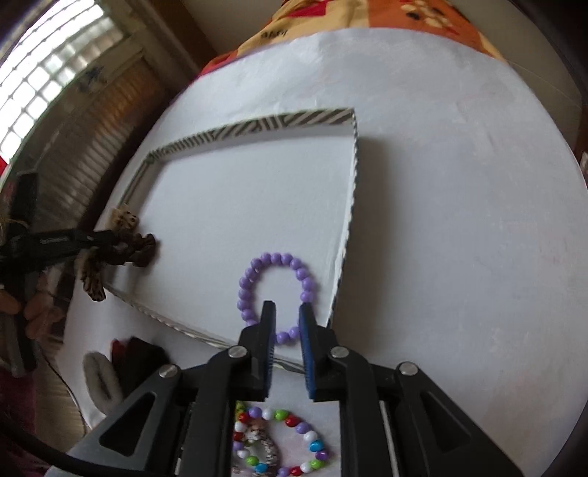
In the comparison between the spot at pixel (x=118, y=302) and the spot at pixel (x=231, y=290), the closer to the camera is the spot at pixel (x=231, y=290).
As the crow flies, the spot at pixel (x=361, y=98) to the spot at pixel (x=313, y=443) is 35.6 centimetres.
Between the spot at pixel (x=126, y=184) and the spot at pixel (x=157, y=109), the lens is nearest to the spot at pixel (x=126, y=184).
